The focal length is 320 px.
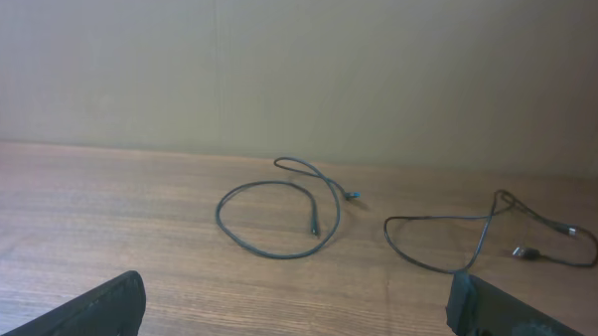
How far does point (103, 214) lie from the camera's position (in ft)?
1.49

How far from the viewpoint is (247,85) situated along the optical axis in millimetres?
600

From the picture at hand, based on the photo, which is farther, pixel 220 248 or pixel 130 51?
pixel 130 51

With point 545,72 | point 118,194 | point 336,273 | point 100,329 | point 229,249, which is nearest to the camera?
point 100,329

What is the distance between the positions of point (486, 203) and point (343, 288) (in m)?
0.31

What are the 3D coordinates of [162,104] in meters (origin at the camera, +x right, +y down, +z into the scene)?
(-0.267, -0.124, 0.634)

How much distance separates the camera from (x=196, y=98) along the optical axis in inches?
24.46

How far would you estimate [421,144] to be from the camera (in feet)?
2.02

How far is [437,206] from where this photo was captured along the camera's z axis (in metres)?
0.50

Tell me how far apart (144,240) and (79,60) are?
0.42 metres

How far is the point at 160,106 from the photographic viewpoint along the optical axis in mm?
636

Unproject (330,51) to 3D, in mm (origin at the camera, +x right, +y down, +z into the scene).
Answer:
(55, -202, 559)

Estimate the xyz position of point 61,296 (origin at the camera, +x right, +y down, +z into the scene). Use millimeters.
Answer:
(-238, 129, 320)

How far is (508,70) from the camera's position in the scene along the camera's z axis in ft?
1.78

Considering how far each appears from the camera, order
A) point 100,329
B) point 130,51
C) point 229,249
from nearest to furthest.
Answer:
point 100,329, point 229,249, point 130,51

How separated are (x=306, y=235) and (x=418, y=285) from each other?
0.485 ft

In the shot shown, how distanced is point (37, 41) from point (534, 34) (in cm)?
87.7

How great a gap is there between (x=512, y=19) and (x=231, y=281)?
0.57 metres

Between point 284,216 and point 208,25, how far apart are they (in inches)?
14.12

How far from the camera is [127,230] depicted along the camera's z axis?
42.2cm

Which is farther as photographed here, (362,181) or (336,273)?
(362,181)

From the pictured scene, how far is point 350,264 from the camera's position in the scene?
0.37 m

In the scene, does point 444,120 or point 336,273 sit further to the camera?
point 444,120
